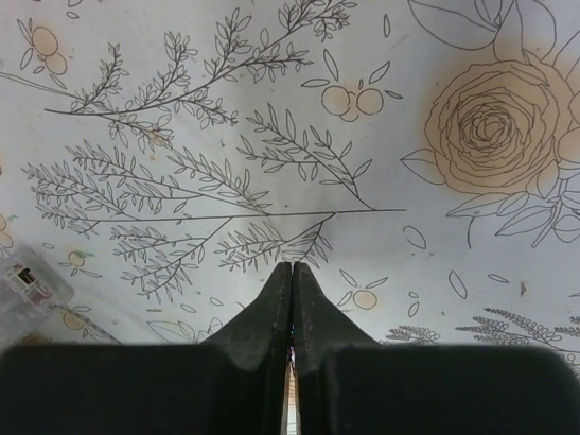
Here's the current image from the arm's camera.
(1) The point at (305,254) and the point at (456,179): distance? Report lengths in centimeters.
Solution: Straight line: 6.0cm.
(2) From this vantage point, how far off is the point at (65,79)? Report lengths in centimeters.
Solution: Close to 15.2cm.
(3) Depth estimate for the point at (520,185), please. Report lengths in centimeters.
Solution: Somewhere near 12.8cm.
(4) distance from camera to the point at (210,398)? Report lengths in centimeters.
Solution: The camera is 3.1cm from the point at (210,398).
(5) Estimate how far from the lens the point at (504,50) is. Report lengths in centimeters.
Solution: Approximately 11.4cm.
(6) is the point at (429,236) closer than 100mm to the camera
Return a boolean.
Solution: False
